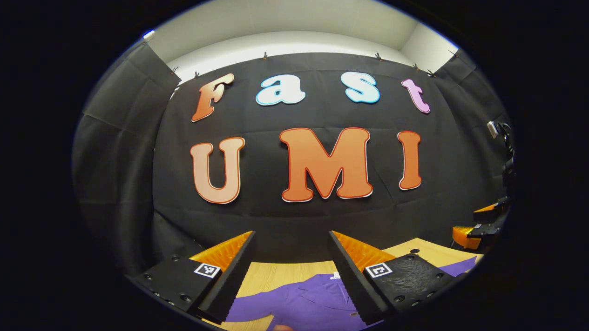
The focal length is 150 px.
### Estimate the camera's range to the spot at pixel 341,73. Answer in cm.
59.6

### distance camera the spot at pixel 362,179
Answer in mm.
540

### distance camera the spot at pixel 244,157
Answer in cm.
59.7

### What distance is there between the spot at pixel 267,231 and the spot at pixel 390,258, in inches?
23.0

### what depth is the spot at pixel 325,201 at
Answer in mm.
556

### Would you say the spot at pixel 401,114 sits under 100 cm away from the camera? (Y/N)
Y.

